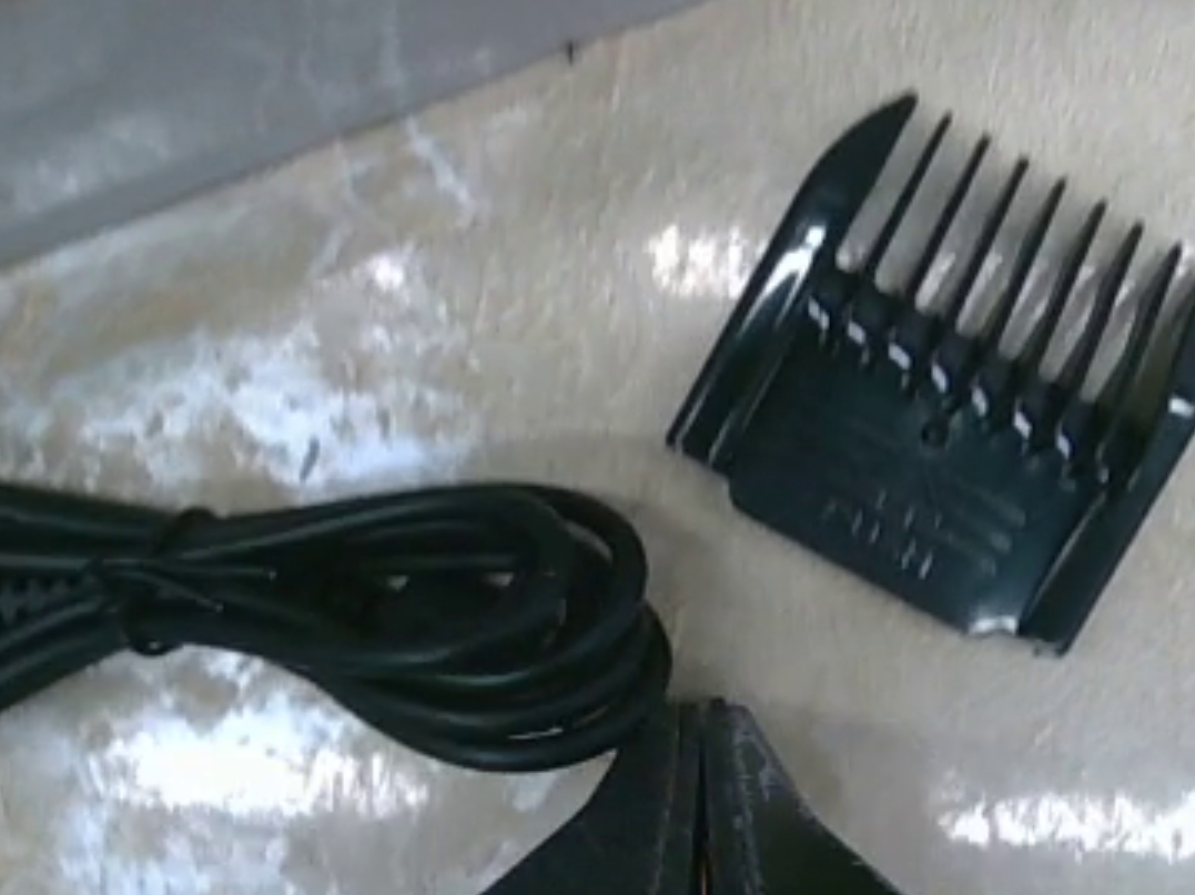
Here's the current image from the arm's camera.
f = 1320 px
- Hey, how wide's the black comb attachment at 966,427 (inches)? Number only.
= 1.9
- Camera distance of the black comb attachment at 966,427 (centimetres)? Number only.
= 13.8
